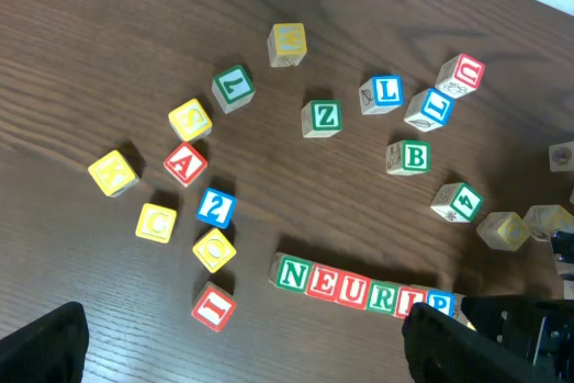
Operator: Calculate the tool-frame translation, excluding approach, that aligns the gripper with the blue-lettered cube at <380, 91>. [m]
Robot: 0.135 right, 0.012 up
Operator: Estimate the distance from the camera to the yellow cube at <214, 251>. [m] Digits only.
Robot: 0.320
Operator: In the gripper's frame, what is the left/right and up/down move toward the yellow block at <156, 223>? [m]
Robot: 0.076 left, 0.086 down
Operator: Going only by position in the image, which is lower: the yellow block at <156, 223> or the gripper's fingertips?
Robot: The gripper's fingertips
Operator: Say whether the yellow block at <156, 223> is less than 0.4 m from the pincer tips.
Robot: Yes
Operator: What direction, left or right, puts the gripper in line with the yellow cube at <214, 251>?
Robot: left
